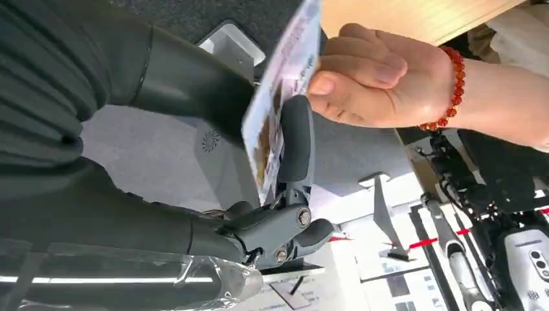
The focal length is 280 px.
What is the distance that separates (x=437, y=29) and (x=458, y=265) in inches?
54.49

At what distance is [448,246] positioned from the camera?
4.791 ft

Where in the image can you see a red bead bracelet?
(459,91)

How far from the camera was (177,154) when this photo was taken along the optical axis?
2011 mm

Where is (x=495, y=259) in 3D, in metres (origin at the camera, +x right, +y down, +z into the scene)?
(1.093, 0.505, 1.371)

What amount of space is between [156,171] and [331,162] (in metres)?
1.61

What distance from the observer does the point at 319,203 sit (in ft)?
13.11

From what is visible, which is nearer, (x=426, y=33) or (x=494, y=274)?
(x=426, y=33)

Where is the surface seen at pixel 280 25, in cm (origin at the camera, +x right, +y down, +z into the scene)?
(2.3, -59.4, 125.4)

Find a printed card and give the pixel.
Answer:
(280, 97)

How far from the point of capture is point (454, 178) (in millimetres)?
1565

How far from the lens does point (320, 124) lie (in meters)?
2.09

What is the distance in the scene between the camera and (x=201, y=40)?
1230 millimetres

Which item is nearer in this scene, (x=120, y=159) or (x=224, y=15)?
(x=224, y=15)

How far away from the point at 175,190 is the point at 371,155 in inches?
76.53

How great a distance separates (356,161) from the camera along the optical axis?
2.89 metres

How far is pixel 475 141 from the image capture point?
944 mm

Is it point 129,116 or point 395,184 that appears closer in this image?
point 129,116

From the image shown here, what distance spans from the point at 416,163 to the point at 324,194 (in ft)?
5.69
